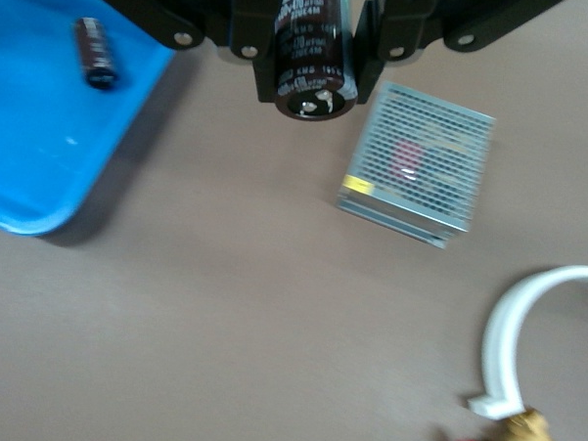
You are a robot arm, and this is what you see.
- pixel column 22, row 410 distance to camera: 28.1 centimetres
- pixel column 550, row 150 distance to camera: 35.9 centimetres
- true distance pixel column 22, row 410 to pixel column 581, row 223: 48.3 centimetres
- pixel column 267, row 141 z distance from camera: 35.0 centimetres
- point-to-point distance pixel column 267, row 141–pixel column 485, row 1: 26.4 centimetres
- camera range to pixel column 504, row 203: 34.2 centimetres
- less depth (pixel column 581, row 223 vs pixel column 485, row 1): pixel column 485, row 1
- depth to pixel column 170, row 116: 35.3 centimetres
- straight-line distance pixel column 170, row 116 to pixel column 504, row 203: 31.7 centimetres
